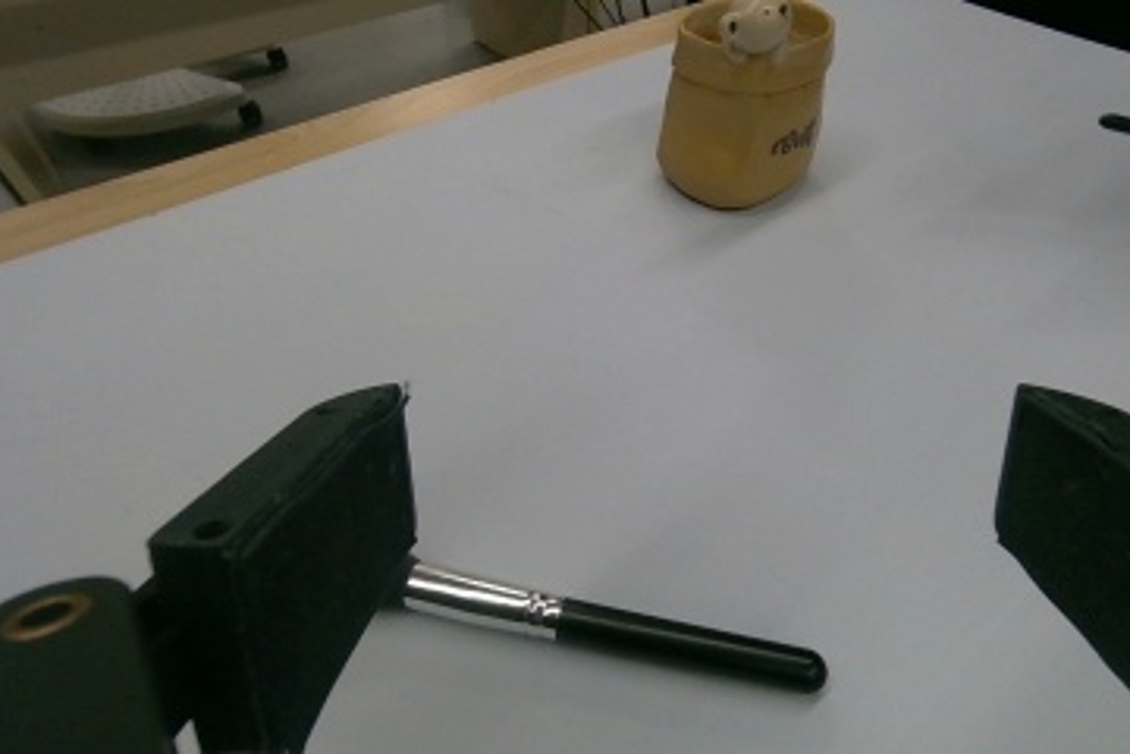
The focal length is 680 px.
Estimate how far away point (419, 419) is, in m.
0.25
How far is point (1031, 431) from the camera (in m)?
0.09
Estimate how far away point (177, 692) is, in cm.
6.1
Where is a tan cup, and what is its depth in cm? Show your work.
Pixel: (742, 105)
Opposite edges: (671, 90), (819, 115)
Apparent size = √((819 − 671)² + (115 − 90)²) = 150 px
Real size ≈ 7.3 cm
Depth = focal length × real size / apparent size = 680 × 7.3 / 150 = 33.1 cm
